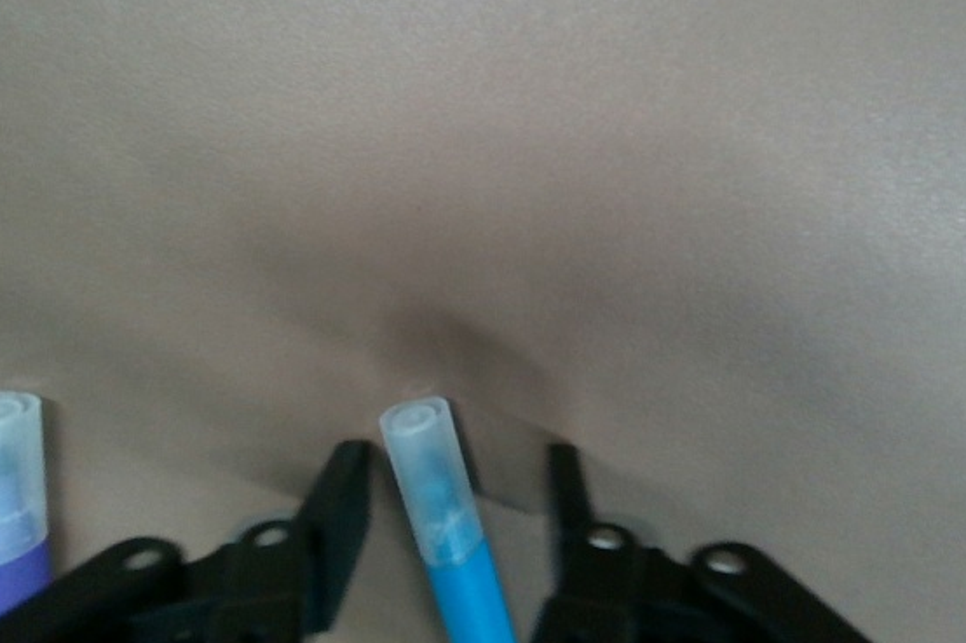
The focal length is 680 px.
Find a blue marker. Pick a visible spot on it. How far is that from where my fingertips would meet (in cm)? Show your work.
Where the fingertips would meet: at (461, 485), depth: about 16.4 cm
Blue marker: at (450, 532), depth: about 15.1 cm
Forward = object depth - fingertip depth = 15.1 - 16.4 = -1.3 cm
Right of the fingertips: about -0.2 cm
Down from the fingertips: about 0.6 cm
Total distance = sqrt(forward^2 + right^2 + down^2) = sqrt((-1.3)^2 + (-0.2)^2 + 0.6^2) = 1.4 cm
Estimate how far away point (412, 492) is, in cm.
15.0
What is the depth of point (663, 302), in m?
0.147
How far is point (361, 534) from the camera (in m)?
0.159
